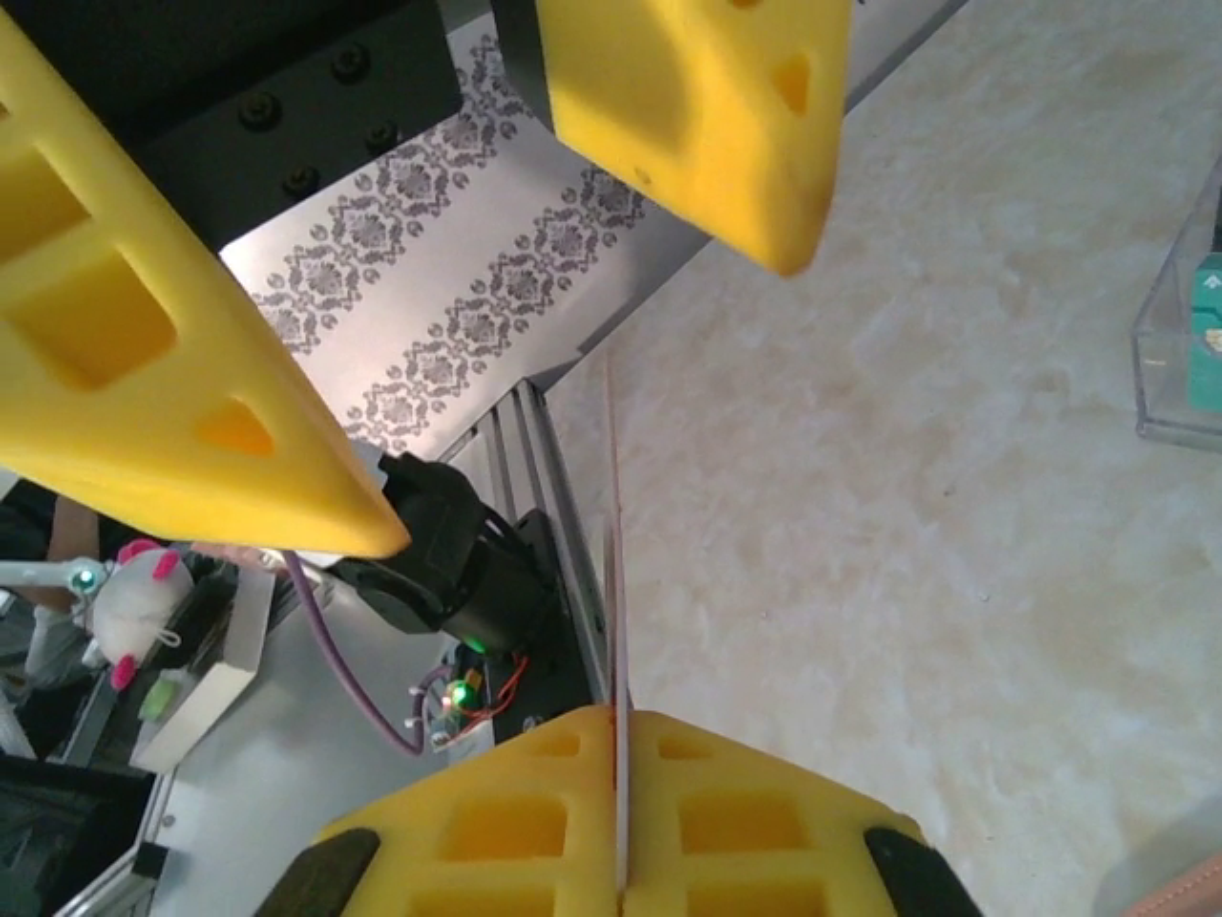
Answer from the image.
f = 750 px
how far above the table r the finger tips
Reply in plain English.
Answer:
The tips are 22.2 cm up.
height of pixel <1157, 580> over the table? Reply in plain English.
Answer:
Its height is 0.0 cm.
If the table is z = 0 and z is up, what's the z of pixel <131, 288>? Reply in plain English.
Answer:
It's 29.3 cm up.
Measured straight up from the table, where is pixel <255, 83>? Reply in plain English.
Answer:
It's 29.9 cm up.
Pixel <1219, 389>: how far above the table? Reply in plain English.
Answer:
Its height is 1.7 cm.
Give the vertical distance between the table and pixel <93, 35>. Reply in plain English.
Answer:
Its height is 31.5 cm.
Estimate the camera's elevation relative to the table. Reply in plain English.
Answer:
The camera is at 29.1 cm.
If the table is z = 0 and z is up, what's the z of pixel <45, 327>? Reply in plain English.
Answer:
Its height is 29.6 cm.
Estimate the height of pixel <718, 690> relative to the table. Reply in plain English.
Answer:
It's 0.0 cm up.
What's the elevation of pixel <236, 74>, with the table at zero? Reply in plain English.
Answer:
Its height is 30.2 cm.
